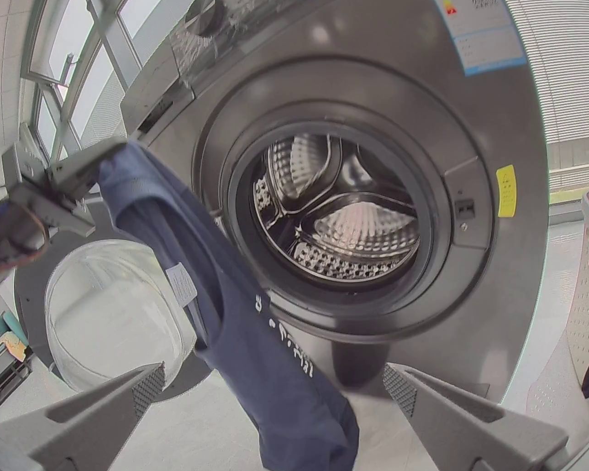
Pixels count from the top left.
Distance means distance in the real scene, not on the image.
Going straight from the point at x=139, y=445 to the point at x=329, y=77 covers 107 centimetres.
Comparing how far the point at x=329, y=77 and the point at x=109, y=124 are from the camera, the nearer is the point at x=329, y=77.
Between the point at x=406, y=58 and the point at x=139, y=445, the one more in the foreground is the point at x=406, y=58.
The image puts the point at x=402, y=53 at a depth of 18 centimetres.
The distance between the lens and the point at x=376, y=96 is 22 centimetres.
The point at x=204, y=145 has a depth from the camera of 34 centimetres.
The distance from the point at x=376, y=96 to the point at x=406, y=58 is 5 centimetres.
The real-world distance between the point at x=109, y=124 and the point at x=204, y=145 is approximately 194 centimetres.
